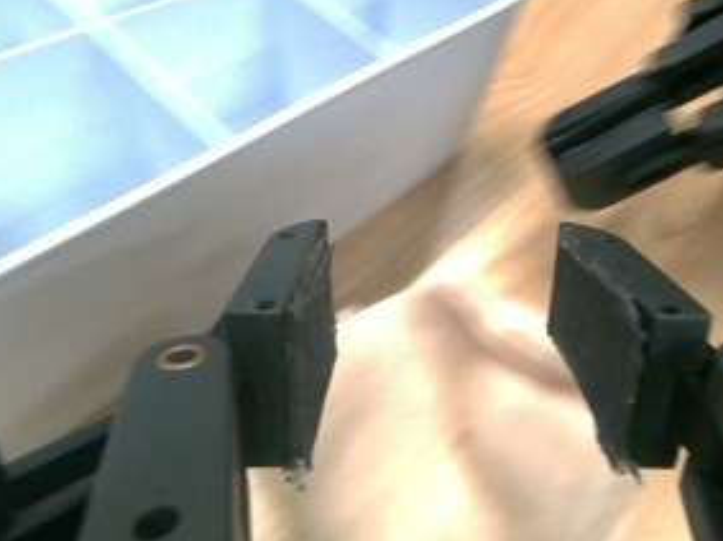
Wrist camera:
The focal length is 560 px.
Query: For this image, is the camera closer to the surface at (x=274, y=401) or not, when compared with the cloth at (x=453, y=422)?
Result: yes
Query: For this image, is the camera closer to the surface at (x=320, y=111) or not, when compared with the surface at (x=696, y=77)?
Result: yes
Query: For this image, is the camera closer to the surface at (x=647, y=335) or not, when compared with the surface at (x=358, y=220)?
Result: yes
